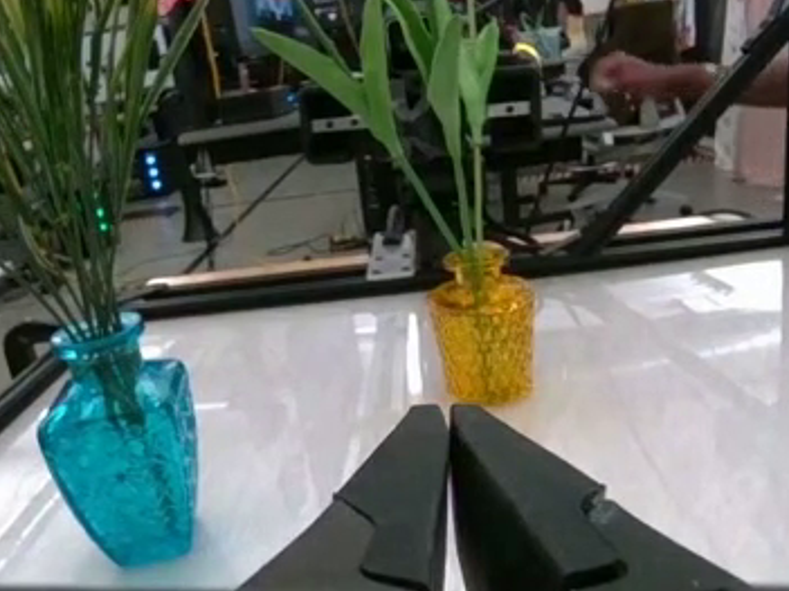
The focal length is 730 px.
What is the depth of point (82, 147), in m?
0.324
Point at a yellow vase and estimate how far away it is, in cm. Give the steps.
Position in the image: (479, 304)
Edge pixels: (473, 255), (500, 403)
Apparent size = sqrt((500 - 473)**2 + (403 - 255)**2) = 150 px
True size ~ 10.5 cm
Distance = focal length * true size / apparent size = 730 * 10.5 / 150 = 51.1 cm
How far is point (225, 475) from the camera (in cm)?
47.2
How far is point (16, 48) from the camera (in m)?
0.292
